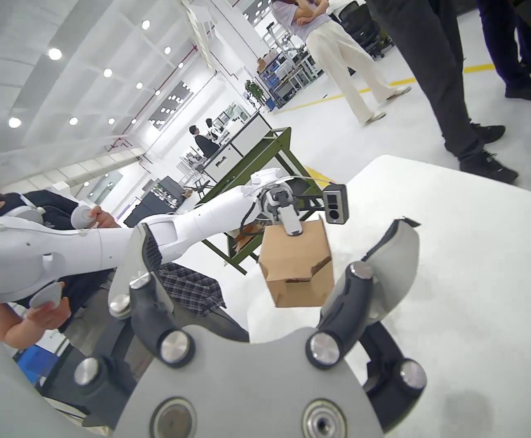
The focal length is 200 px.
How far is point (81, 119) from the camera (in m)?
4.294
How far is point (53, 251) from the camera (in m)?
0.309
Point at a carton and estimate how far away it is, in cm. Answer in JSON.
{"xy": [299, 261], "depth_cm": 22.3}
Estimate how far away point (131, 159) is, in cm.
538.1
